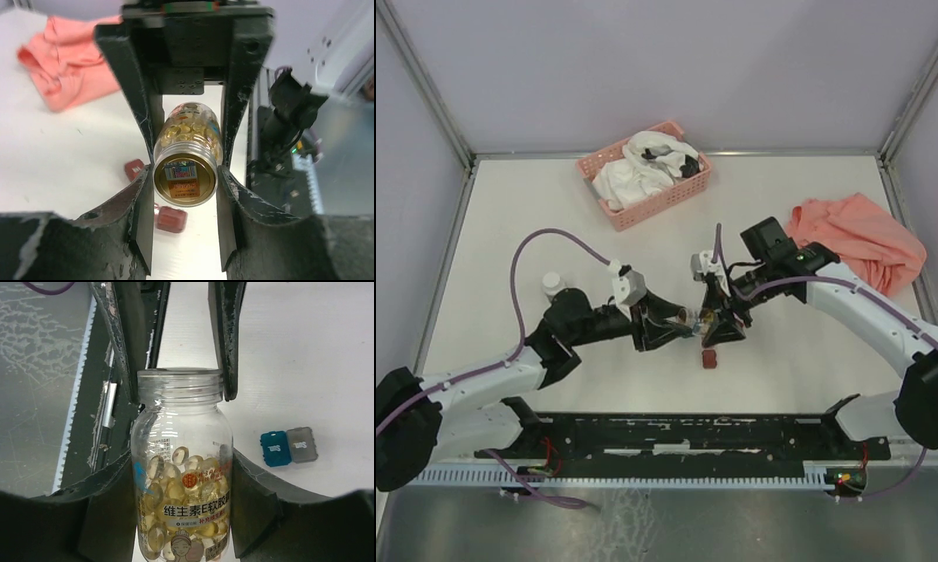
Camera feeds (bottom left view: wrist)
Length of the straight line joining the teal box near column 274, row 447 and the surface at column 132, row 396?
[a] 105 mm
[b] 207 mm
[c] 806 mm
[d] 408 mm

b

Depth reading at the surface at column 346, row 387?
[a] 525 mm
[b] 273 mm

b

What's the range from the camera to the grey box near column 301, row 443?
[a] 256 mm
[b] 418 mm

a

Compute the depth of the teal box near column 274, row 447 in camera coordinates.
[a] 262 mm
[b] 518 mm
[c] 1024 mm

a

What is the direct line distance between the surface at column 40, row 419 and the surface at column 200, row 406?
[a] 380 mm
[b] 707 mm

a

